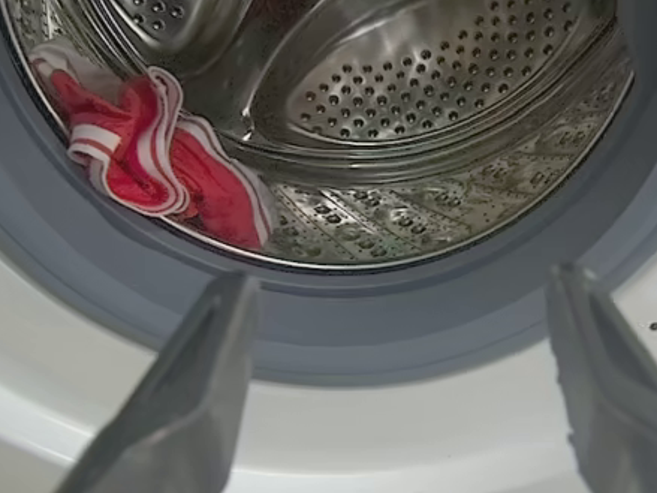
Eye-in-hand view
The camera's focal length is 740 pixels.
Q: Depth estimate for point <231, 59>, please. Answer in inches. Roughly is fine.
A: 27 inches.
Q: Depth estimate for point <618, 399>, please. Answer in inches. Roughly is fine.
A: 3 inches.
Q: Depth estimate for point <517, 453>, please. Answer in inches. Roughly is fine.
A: 16 inches.
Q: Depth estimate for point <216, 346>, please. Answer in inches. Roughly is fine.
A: 4 inches.
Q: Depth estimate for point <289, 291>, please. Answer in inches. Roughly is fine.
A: 16 inches.
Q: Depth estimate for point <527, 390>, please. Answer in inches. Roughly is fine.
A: 15 inches.
